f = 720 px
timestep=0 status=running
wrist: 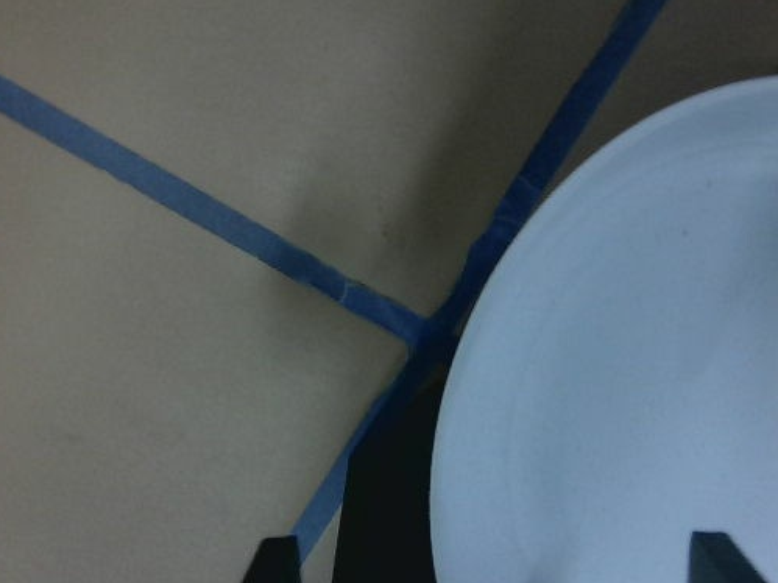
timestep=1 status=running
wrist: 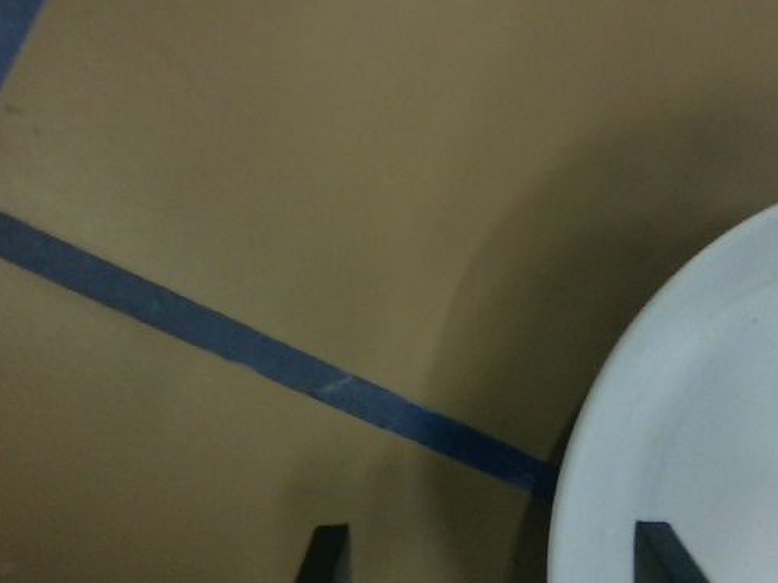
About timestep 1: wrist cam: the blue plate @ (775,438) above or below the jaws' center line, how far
up by 0.7 centimetres

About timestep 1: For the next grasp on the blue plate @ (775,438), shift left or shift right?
right

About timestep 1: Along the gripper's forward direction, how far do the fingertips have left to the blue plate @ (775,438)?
6.4 centimetres

